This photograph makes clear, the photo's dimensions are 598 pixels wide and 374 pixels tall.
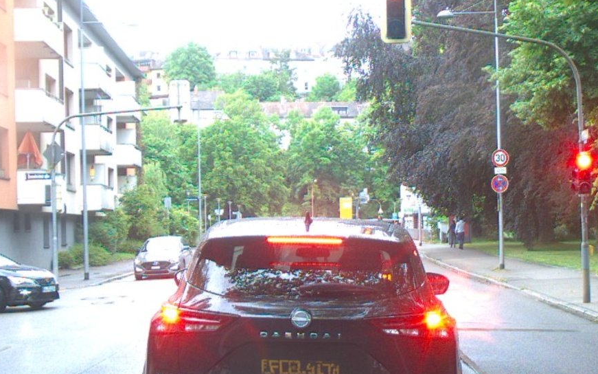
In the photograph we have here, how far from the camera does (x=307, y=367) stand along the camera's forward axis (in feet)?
18.6

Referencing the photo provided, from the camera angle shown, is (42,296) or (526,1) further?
(526,1)

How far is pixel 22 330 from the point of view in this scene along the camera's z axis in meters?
19.1

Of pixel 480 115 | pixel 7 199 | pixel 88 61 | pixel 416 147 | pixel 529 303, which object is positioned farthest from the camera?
pixel 416 147

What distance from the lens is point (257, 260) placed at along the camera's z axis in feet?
18.8

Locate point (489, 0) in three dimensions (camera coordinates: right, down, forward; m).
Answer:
(8.69, -8.08, 50.47)

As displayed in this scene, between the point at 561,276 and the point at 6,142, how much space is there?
1952 cm

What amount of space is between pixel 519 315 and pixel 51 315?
9354 millimetres

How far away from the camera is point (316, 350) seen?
5.70 m

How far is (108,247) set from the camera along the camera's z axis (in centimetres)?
5404

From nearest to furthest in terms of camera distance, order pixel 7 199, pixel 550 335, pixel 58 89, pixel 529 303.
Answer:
pixel 550 335
pixel 529 303
pixel 7 199
pixel 58 89

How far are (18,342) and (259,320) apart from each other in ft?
39.8

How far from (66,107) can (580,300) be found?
26085mm

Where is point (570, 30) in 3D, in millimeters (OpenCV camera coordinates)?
(8120, -4466, 33049)

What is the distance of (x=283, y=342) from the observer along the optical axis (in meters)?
5.68

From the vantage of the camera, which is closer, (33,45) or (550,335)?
(550,335)

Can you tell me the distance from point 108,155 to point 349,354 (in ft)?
175

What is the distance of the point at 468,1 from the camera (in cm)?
5141

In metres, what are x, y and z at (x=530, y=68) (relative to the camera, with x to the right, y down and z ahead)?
(7.02, -3.42, 33.49)

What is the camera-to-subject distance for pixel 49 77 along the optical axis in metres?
46.7

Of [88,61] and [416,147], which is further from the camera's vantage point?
[416,147]

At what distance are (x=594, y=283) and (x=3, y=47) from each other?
71.0 feet

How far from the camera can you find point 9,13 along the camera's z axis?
39.7m
